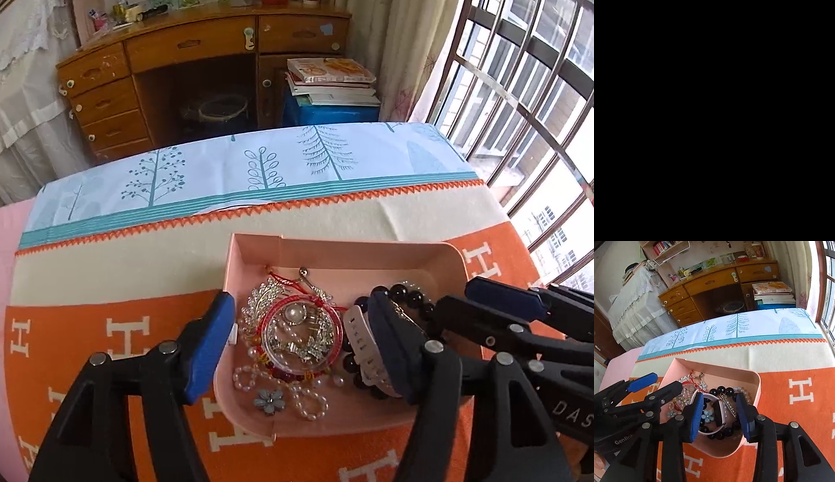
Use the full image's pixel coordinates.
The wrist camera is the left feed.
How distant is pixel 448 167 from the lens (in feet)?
0.992

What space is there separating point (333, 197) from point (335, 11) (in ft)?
3.041

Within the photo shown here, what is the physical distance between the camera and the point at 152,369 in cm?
6.5

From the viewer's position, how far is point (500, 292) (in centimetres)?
12.1

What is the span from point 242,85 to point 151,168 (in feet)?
3.515

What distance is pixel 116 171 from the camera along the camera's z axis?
26.9 centimetres

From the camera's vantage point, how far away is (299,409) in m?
0.154

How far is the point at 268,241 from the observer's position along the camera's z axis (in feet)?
0.589

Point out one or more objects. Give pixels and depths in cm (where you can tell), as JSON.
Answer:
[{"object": "pink tray", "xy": [334, 251], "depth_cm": 18.9}, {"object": "barred window", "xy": [541, 108]}, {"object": "blue flower clip", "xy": [268, 400], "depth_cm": 15.1}, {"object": "pearl brooch", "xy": [294, 312], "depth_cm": 18.7}, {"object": "black bead bracelet", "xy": [409, 293]}, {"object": "wooden desk", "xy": [207, 52], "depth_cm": 71.1}]

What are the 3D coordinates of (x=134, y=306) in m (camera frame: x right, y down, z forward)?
(-0.138, 0.059, 0.186)

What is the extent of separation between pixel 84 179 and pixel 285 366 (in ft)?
1.130

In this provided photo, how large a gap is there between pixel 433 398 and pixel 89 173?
41.3 centimetres

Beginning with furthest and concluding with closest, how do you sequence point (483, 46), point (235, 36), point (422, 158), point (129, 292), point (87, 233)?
1. point (235, 36)
2. point (483, 46)
3. point (422, 158)
4. point (87, 233)
5. point (129, 292)

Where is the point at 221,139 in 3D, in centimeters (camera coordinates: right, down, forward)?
(-9.8, -12.8, 30.3)

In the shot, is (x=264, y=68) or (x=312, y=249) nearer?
(x=312, y=249)

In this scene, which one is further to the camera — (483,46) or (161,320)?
(483,46)

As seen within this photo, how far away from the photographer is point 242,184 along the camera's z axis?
10.35 inches

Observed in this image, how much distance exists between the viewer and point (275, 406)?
0.491ft
